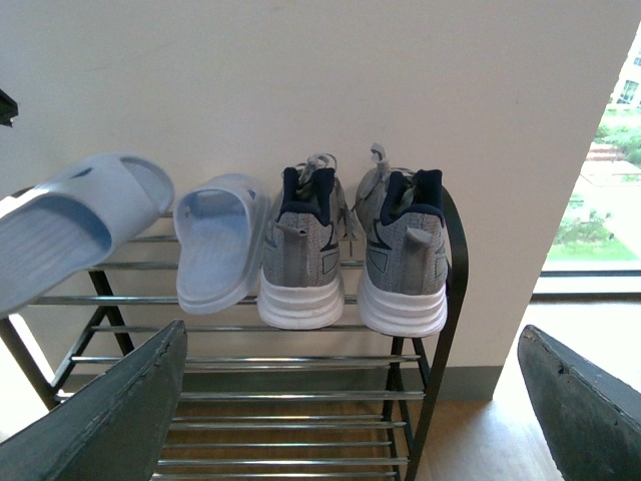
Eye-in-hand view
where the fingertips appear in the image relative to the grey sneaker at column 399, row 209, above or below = Below.
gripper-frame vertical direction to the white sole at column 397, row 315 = Down.
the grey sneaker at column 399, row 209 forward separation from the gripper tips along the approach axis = 22 cm.
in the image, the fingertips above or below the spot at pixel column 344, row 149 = Below.
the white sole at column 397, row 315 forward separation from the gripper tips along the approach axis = 18 cm.
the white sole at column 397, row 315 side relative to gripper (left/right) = Right.
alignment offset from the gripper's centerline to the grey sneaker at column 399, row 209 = 5 cm to the right, 7 cm down.
